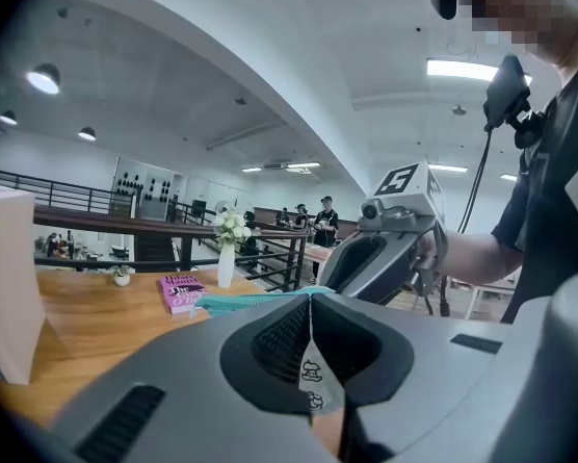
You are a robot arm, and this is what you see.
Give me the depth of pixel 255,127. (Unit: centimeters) 346.2 centimeters
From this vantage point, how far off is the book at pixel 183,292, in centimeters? 53.7 centimeters
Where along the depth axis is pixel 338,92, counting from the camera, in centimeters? 181.1 centimeters
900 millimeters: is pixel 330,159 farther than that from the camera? yes
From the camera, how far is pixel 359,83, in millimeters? 1788 millimeters
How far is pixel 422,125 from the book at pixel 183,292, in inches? 162.8 inches
